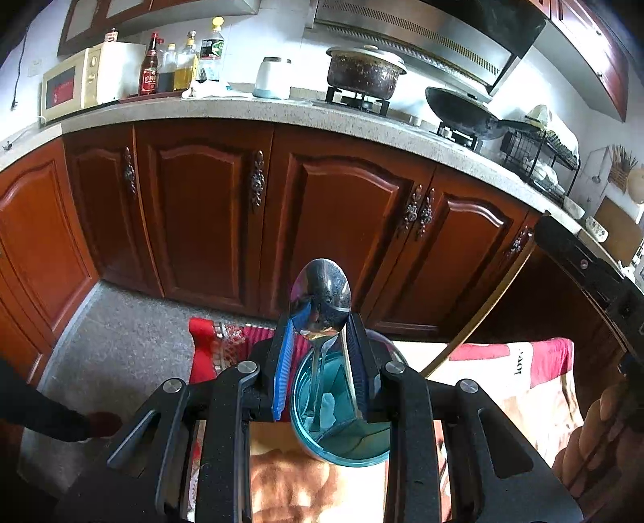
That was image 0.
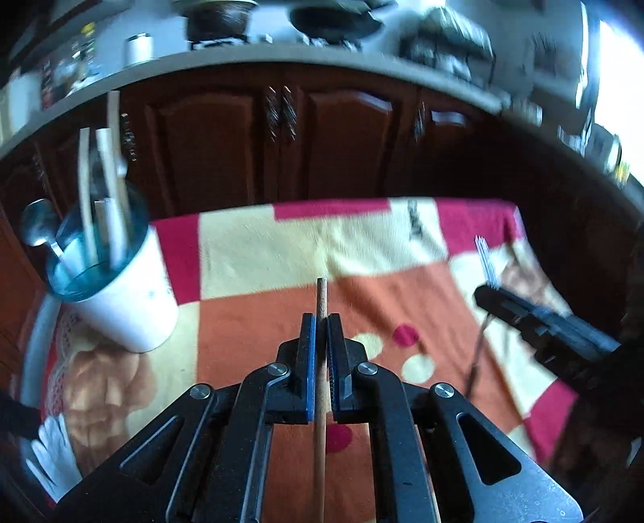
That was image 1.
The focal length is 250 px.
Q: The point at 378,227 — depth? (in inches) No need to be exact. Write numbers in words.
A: thirteen inches
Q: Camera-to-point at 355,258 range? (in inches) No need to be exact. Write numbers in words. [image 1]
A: twelve inches
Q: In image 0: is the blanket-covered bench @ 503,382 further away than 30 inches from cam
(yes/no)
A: no
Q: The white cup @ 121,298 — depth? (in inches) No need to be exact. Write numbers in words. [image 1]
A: six inches
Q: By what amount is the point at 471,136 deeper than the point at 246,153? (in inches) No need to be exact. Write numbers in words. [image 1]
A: four inches
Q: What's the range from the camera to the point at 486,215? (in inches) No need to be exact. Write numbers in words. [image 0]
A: twenty-four inches
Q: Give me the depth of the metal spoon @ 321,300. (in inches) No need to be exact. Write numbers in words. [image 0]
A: four inches
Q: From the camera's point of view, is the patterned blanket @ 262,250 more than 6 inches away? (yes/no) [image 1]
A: yes
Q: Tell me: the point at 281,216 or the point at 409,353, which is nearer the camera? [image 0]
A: the point at 409,353
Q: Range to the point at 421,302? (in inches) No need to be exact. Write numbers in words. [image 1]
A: twelve inches
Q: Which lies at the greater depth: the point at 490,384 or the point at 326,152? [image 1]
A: the point at 326,152
